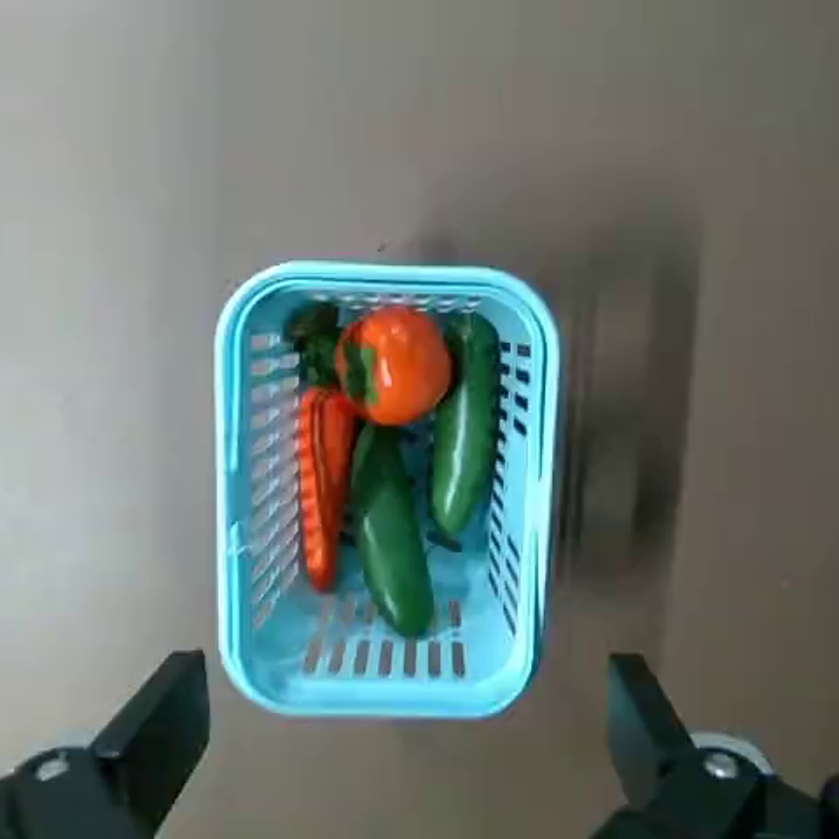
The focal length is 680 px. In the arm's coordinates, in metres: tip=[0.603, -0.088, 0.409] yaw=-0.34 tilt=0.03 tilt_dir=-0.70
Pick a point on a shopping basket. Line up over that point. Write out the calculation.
Shopping basket: at (249, 523)
Spot straight below the gripper: (426, 427)
Offset right in the picture ≈ -0.112 m
Offset up in the picture ≈ -0.043 m
Picture right, in the arm's axes = (cos(yaw), sin(yaw)) = (cos(-0.34), sin(-0.34)) = (0.943, -0.333)
Picture up, in the arm's axes = (-sin(yaw), cos(yaw)) = (0.333, 0.943)
Move = offset right · picture right + offset up · picture up = -0.112 · (0.943, -0.333) + (-0.043) · (0.333, 0.943) = (-0.120, -0.003) m
Goal = tip + move = (0.603, -0.088) + (-0.120, -0.003) = (0.483, -0.091) m
Distance to move = √((-0.120)² + (-0.003)²) = 0.120 m
Lined up before the move (within 0.02 m)? 0.120 ≥ 0.02, so no
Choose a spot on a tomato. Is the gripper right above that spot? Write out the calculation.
Tomato: at (395, 364)
Spot straight below the gripper: (426, 427)
Offset right in the picture ≈ -0.019 m
Offset up in the picture ≈ 0.055 m
Picture right, in the arm's axes = (cos(yaw), sin(yaw)) = (cos(-0.34), sin(-0.34)) = (0.943, -0.333)
Picture up, in the arm's axes = (-sin(yaw), cos(yaw)) = (0.333, 0.943)
Move = offset right · picture right + offset up · picture up = -0.019 · (0.943, -0.333) + 0.055 · (0.333, 0.943) = (0.000, 0.058) m
Goal = tip + move = (0.603, -0.088) + (0.000, 0.058) = (0.603, -0.030) m
Distance to move = √(0.000² + 0.058²) = 0.058 m
Lined up (within 0.02 m)? 0.058 ≥ 0.02, so no
